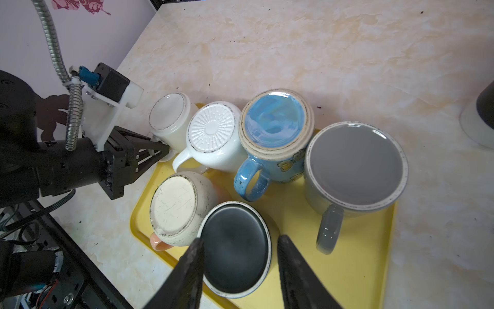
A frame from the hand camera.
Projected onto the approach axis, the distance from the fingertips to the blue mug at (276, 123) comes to 11.5 centimetres.
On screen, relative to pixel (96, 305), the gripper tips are higher.
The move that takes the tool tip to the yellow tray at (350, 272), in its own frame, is 13.5 centimetres right, 13.1 centimetres down and 5.9 centimetres forward.
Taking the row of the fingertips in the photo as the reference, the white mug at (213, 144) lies above it.
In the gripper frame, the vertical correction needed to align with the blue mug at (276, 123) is 2.4 centimetres up.
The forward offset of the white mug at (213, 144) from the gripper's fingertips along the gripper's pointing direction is 14.9 centimetres.
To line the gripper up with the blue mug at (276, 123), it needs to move 4.2 centimetres right.
